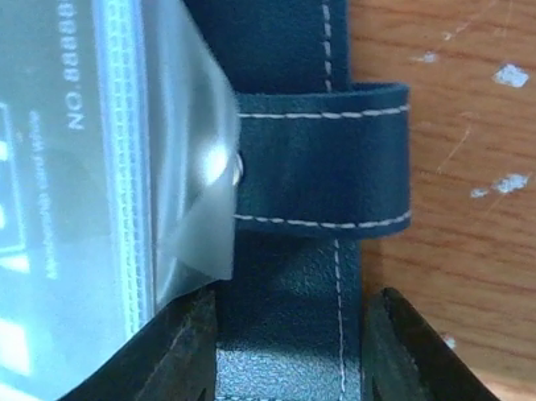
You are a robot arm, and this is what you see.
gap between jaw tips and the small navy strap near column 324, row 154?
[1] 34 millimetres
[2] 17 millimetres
[1] 34 millimetres

